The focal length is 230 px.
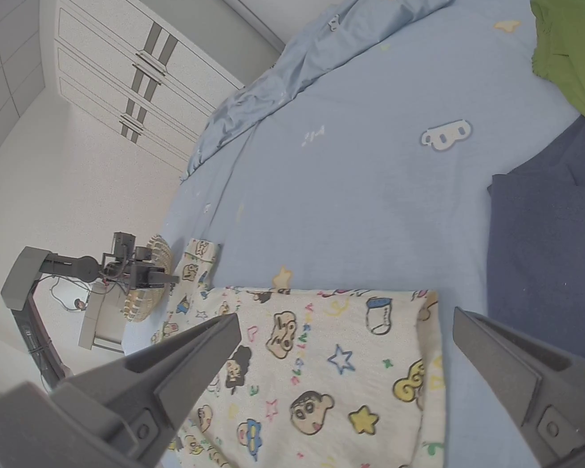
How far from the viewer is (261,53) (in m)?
1.260

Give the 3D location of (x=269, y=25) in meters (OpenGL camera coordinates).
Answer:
(-0.225, 1.379, -1.201)

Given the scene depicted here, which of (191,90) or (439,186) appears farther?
(191,90)

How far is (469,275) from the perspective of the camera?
126 millimetres

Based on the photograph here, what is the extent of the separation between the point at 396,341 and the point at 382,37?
0.522 m

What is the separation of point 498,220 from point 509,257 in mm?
28

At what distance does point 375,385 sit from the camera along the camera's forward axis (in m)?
0.148

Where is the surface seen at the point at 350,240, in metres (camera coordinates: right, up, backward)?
(0.056, -0.007, -0.221)

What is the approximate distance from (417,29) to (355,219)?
386 mm

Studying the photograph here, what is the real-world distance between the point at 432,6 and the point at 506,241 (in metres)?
0.466

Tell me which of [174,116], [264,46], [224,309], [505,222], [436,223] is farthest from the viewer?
[174,116]

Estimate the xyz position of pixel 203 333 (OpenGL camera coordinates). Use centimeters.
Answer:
(-3.3, -3.7, -8.2)

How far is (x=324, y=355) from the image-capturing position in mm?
193

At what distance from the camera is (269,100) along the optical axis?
603 millimetres

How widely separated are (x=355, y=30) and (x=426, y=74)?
27.6 cm

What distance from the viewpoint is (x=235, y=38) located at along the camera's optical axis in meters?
1.139

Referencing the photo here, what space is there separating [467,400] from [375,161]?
23.0cm

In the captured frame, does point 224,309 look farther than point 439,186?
Yes

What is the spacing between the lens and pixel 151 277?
0.477m

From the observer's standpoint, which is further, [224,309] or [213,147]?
[213,147]

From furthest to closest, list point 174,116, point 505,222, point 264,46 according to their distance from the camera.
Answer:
point 174,116
point 264,46
point 505,222

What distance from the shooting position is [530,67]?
0.366 ft

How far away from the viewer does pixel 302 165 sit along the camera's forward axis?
34.9cm
